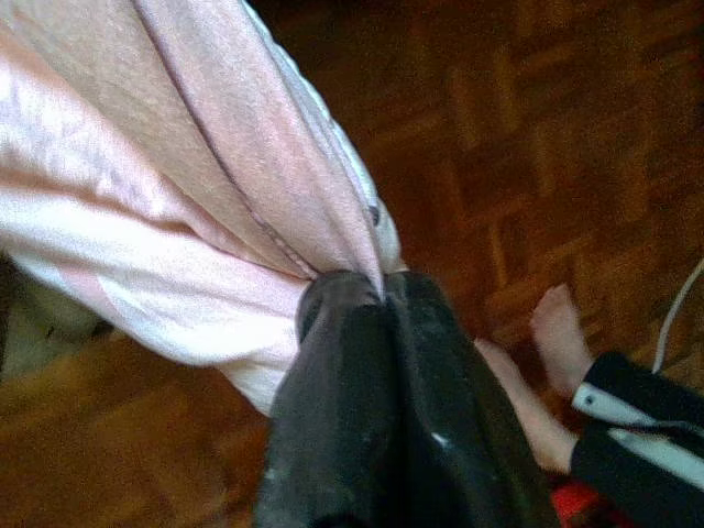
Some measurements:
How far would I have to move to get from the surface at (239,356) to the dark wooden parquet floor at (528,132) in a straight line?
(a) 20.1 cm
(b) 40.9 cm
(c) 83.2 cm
(c)
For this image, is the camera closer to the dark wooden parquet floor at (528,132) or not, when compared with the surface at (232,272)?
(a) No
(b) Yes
(a)
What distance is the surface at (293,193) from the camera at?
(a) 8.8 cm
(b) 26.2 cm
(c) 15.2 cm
(a)
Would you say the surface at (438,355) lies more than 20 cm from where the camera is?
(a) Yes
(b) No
(b)
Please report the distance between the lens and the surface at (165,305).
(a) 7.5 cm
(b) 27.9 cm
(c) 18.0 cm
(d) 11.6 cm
(d)
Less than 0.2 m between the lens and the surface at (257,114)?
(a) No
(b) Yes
(b)
